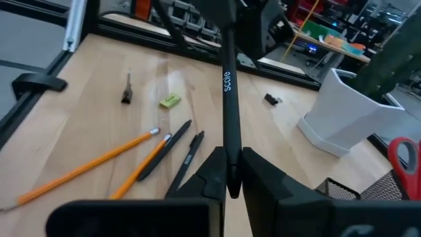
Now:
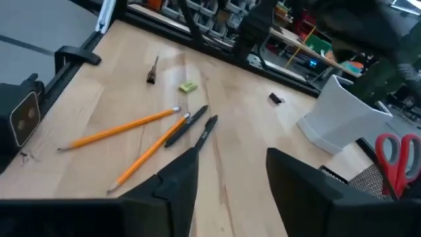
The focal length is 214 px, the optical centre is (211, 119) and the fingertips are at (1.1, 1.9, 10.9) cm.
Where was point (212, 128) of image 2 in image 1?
[198, 149]
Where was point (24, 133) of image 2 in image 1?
out of view
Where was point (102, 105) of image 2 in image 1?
[64, 140]
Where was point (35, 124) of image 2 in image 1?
out of view
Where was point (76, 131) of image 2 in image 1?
[29, 179]
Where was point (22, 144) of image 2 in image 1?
out of view
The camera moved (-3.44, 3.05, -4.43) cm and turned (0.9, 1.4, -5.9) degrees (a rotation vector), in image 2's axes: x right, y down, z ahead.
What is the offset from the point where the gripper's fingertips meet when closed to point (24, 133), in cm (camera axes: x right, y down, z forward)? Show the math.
Match in image 1: out of view, so can't triangulate
Depth ≈ 20.3 cm
Right of the camera ≈ -18.0 cm
Down from the camera ≈ 1.4 cm
From the fingertips = (right, down, depth) − fingertips = (-18.0, 1.4, 20.3) − (1.1, 1.9, 10.9) = (-19.1, -0.5, 9.4) cm
Between the fingers? no
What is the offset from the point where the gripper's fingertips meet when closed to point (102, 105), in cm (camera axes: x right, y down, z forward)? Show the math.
Match in image 1: (64, 140)
Lens distortion: small
With the camera's turn undone = (64, 140) rotated by (-0.9, -1.4, 5.9) degrees = (54, 128)
Parallax in x = 54 − 102 = -48 px
Pixels from centre = 54 − 211 = -157 px
Depth = (focal length × move right − pixels from centre × move ahead) / parallax = (214 × (-3.44) − (-157) × (-4.43)) / (-48) = (-736.16 − 695.51) / (-48) = -1431.67 / (-48) = 29.8 cm
Right of the camera ≈ -15.4 cm
Down from the camera ≈ -1.9 cm
From the fingertips = (right, down, depth) − fingertips = (-15.4, -1.9, 29.8) − (1.1, 1.9, 10.9) = (-16.5, -3.8, 18.9) cm
Between the fingers? no
